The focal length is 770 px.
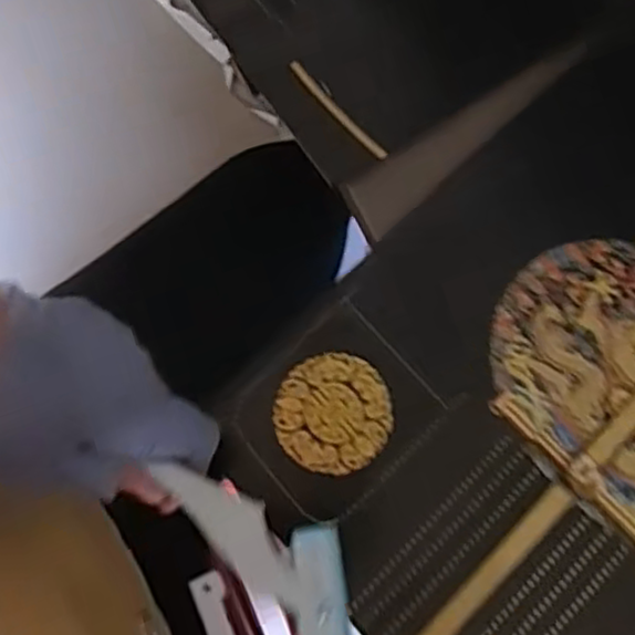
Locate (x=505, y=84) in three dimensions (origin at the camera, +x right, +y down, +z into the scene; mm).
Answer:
(105, -130, 412)

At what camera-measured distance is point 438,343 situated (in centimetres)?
42.7

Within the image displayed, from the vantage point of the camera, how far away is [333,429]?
37.0 cm

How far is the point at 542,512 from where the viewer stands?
360 millimetres

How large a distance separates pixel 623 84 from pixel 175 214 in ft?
1.064

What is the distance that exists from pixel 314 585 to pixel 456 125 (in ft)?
0.779

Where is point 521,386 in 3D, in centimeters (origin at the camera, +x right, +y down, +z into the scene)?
(9.7, 3.1, 37.3)

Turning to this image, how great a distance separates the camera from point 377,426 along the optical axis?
37.0cm

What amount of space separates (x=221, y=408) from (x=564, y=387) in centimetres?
16.3

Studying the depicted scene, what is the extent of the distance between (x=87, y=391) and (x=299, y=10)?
9.68 inches

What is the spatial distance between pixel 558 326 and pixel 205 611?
203 mm

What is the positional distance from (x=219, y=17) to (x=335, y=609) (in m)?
0.305

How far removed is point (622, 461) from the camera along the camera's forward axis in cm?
36.3

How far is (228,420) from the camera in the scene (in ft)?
1.222

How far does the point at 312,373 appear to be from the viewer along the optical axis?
0.376 meters

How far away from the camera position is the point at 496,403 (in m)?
0.372

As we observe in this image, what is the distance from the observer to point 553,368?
1.231 ft

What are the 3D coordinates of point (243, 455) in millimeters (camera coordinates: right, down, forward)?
(-34, 62, 369)
